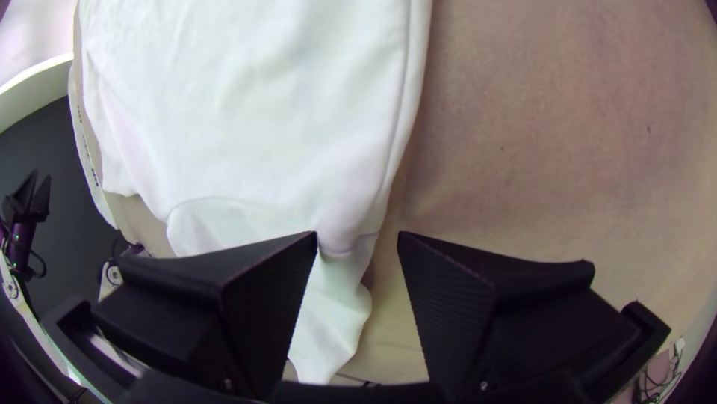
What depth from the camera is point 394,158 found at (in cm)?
10.1

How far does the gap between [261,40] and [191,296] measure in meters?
0.11

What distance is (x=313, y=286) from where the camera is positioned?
0.14 meters

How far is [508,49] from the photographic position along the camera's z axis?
0.07 meters

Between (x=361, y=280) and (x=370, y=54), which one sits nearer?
(x=370, y=54)

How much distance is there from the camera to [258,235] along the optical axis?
0.14 metres

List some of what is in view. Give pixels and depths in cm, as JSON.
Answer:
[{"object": "puckered cloth", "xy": [344, 244], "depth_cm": 11.5}]

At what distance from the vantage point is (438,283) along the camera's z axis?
6.7 centimetres

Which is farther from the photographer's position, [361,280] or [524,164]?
[361,280]

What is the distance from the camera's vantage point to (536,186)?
0.09 metres

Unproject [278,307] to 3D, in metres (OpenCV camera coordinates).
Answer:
(-0.024, 0.041, 0.067)

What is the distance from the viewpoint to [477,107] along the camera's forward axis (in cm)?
8.4

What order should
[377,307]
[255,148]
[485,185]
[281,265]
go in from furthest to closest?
[377,307], [255,148], [485,185], [281,265]

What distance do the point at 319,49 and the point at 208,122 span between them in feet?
0.29

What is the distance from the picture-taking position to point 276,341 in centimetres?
6.5

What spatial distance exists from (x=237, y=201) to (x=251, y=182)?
21mm

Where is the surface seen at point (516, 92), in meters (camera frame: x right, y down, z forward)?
(0.056, -0.028, 0.076)
